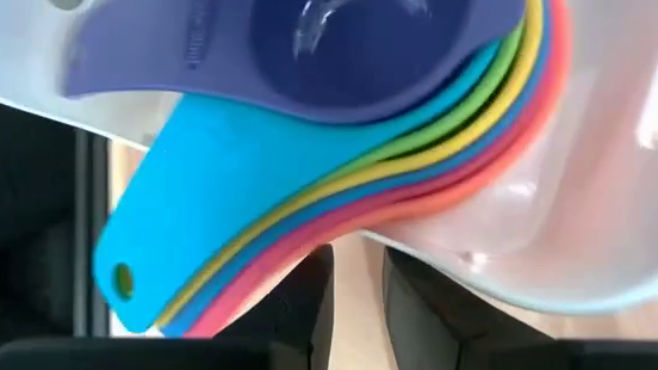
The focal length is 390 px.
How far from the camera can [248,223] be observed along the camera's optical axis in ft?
0.305

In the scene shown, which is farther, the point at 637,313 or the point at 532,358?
the point at 637,313

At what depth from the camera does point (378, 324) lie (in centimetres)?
13.9

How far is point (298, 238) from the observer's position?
9.5 cm

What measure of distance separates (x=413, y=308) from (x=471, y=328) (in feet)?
0.081

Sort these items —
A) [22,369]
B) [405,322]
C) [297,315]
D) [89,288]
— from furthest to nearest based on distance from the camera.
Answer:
[89,288]
[405,322]
[297,315]
[22,369]

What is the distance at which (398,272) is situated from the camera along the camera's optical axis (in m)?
0.090

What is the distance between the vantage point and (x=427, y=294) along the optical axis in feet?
0.256

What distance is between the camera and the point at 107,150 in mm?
188

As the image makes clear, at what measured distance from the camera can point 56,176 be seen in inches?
7.70

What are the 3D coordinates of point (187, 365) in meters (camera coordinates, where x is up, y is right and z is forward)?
(-0.016, -0.013, 0.033)

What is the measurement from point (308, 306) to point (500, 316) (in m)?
0.033

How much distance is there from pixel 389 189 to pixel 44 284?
188 millimetres

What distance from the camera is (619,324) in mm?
118

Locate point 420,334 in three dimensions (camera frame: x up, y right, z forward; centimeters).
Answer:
(-3.3, 2.0, 8.3)

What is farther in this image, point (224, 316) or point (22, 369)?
point (224, 316)

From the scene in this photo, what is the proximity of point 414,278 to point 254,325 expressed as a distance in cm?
3.8

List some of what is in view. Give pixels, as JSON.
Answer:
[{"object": "fanned handles", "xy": [193, 260]}]
